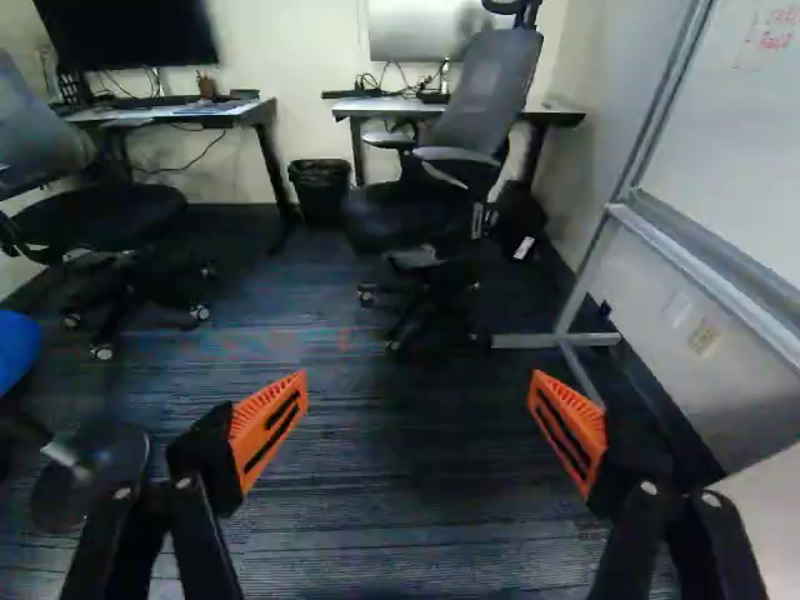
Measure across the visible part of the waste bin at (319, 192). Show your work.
Real size ≈ 41.6 cm
Opposite edges: (319, 159), (319, 225)
Apparent size = 225 − 159 = 66 px
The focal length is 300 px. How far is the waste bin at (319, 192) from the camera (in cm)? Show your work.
Depth = focal length × real size ÷ apparent size = 300 × 41.6 ÷ 66 = 189.1 cm
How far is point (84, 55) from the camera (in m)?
1.44
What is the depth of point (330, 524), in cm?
82.1
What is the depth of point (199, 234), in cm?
198.3
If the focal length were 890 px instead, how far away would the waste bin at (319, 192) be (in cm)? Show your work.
Depth = focal length × real size ÷ apparent size = 890 × 41.6 ÷ 66 = 561.0 cm
